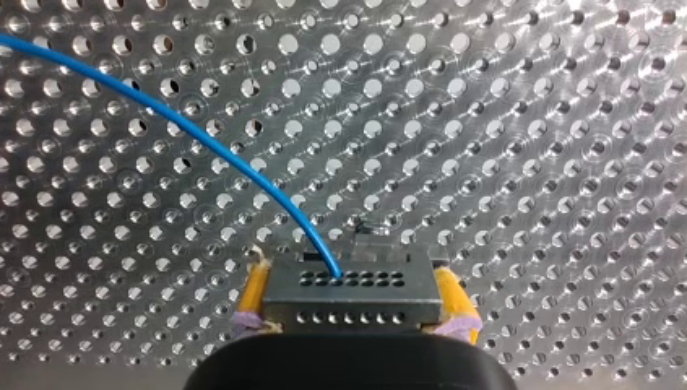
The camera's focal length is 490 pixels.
What's the depth of the spot at pixel (159, 298) in this frame?
Around 298 mm.
Looking at this photo, is the spot at pixel (220, 44) or the spot at pixel (86, 268) farther from where the picture was taken?
The spot at pixel (86, 268).
Could you tell me how far apart the spot at pixel (575, 184) and the spot at pixel (159, 298) really are?
Around 247 mm.
Could you estimate how far the spot at pixel (60, 156) is from the camera?
Around 266 mm.
What is the distance between the camera and the spot at pixel (601, 160)?
Around 250 mm.
Need depth of the spot at pixel (575, 184) from the camera.
Around 256 mm.
depth of the spot at pixel (629, 332)
Around 287 mm.
